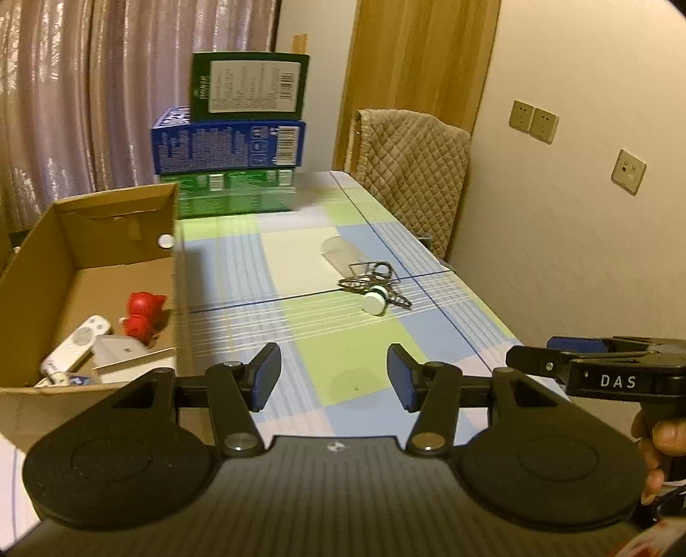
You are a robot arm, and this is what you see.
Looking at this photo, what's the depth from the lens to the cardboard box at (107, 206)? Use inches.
Approx. 14.7 in
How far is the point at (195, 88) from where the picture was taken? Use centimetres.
Approx. 43.0 cm
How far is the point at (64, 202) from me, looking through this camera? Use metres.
Approx. 0.335 m
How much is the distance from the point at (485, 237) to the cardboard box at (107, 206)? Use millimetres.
Approx. 1060 mm
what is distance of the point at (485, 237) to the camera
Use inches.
Approx. 39.8 in
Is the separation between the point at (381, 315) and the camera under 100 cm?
Yes
